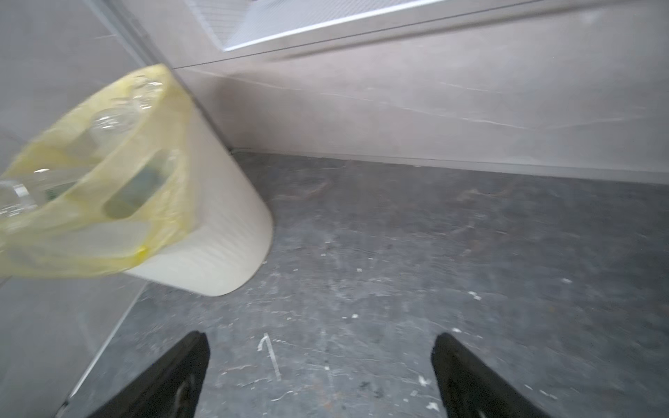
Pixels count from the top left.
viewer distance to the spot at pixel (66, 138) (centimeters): 37
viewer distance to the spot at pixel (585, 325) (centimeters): 28
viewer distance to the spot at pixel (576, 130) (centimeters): 34
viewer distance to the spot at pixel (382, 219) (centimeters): 43
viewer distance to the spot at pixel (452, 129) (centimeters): 41
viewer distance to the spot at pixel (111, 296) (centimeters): 56
